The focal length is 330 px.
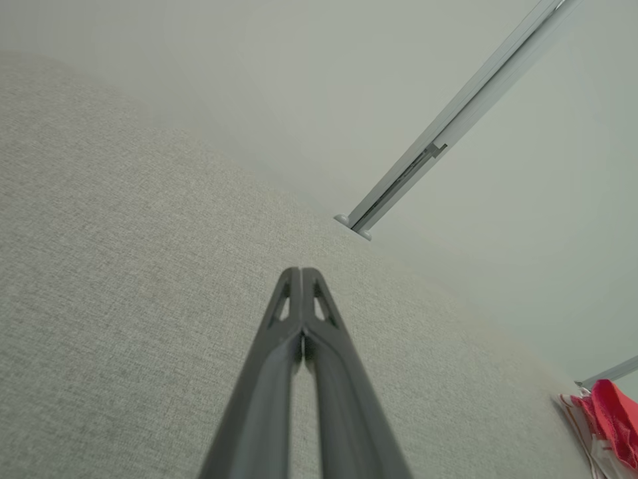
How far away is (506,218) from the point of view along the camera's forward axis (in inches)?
31.49

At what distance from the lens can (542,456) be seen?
0.337 m

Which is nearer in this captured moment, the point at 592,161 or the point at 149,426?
the point at 149,426

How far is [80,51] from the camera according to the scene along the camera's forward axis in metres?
0.636

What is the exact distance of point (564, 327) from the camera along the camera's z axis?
3.246 ft

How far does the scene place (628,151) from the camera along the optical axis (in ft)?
2.289

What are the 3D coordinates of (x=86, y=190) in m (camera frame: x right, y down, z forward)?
(-0.169, -0.036, 0.231)

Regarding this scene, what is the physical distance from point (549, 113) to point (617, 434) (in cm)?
58.3

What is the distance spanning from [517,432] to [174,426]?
35.5 cm

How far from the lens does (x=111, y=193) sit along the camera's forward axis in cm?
24.1

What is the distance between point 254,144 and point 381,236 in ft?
1.258

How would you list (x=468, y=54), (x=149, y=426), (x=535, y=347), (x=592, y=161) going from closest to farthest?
(x=149, y=426) → (x=468, y=54) → (x=592, y=161) → (x=535, y=347)

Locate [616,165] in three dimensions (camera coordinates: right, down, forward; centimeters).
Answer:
(65.8, -16.4, 71.6)

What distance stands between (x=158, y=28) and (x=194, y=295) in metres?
0.629

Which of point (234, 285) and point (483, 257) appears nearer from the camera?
point (234, 285)

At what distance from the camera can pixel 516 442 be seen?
0.323 m

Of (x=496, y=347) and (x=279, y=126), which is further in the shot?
(x=279, y=126)

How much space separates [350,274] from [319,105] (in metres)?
0.452

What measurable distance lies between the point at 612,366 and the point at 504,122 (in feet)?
3.284

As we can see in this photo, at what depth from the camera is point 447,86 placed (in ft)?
2.148

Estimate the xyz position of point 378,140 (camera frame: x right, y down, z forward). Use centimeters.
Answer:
(13.1, -21.5, 71.8)

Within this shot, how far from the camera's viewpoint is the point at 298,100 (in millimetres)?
678

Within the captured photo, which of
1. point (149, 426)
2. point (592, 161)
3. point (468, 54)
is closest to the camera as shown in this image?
point (149, 426)
